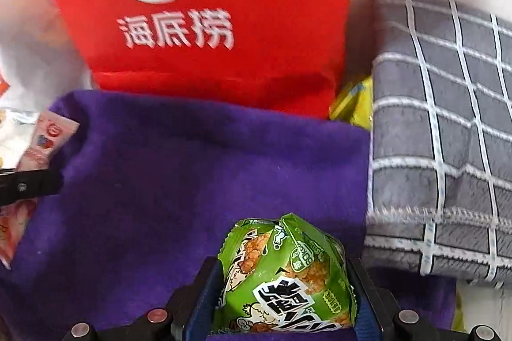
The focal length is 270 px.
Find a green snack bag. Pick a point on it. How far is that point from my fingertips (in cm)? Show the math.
Where the fingertips would meet: pixel (286, 269), depth: about 12.9 cm
Green snack bag: pixel (286, 280), depth: about 8.5 cm
Ahead = object depth - fingertip depth = 8.5 - 12.9 = -4.4 cm
Right of the fingertips: about 0.0 cm
Down from the fingertips: about -0.9 cm
Straight-line distance = sqrt(ahead^2 + right^2 + down^2) = sqrt((-4.4)^2 + 0.0^2 + (-0.9)^2) = 4.5 cm
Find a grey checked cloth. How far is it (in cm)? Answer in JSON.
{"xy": [497, 177], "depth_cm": 12.5}
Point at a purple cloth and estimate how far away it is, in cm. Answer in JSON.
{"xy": [161, 177], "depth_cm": 18.7}
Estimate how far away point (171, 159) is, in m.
0.193
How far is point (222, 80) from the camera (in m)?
0.176
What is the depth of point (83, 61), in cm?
20.0
